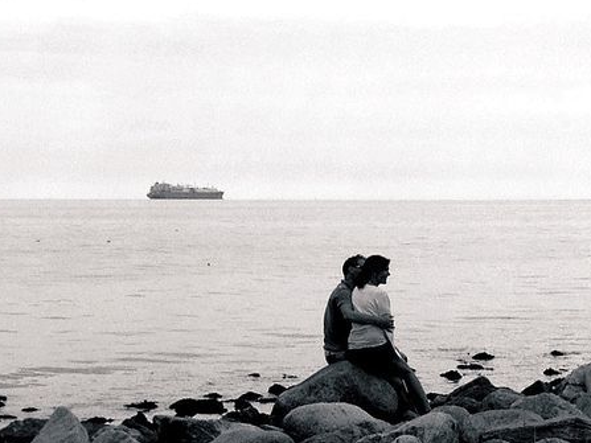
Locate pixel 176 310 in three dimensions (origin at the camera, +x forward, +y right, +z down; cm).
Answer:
(3209, -305, 227)

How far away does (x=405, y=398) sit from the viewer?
1495 centimetres

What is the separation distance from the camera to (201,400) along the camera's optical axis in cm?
1775

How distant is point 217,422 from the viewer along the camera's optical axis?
13.1 meters

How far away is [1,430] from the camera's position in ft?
45.6

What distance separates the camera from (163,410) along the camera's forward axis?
688 inches

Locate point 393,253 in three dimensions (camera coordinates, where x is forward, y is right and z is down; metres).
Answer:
(65.75, 4.98, 1.68)

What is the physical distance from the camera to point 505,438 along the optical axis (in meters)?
9.83

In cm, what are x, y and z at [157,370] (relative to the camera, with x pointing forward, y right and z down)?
(2129, -235, 256)

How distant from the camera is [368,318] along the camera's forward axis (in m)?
14.6

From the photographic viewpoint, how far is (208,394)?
18.5m

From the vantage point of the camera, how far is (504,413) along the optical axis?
12.4 m
